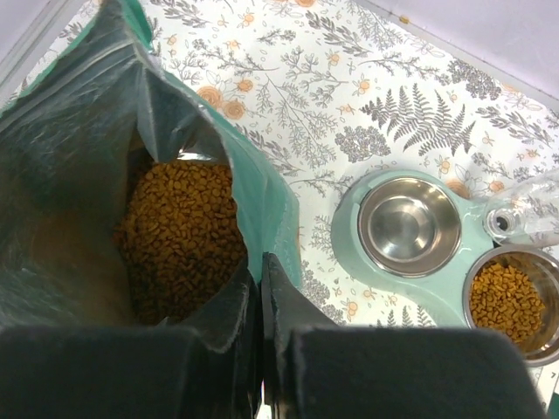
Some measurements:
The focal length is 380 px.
### the depth at the point at (172, 381), in inches?
The camera is 1.2 inches from the point at (172, 381).

### Distance of the point at (553, 392) from camera < 30 inches? (yes/no)
Yes

### What is the distance between the camera and the point at (422, 212), in inches?
18.7 inches, roughly.

### What distance is the point at (521, 19) from the camera at, in inches?
That's 18.8 inches.

